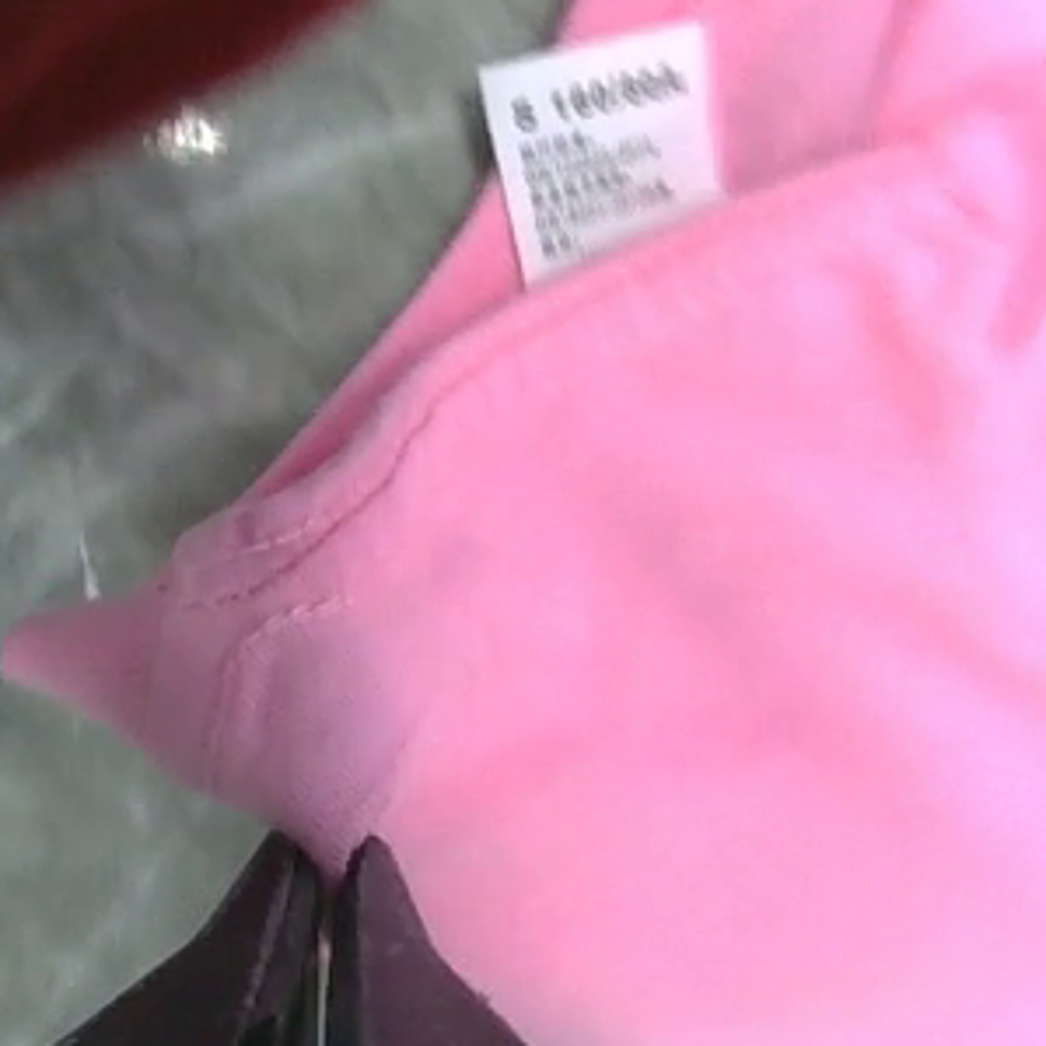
1. To get the cloth at (897, 641) centred in the shot as soon as possible, should the camera turn right or left?
right
2. After flipping this image so top swaps with bottom, is the cloth at (897, 641) on the left or right?
right
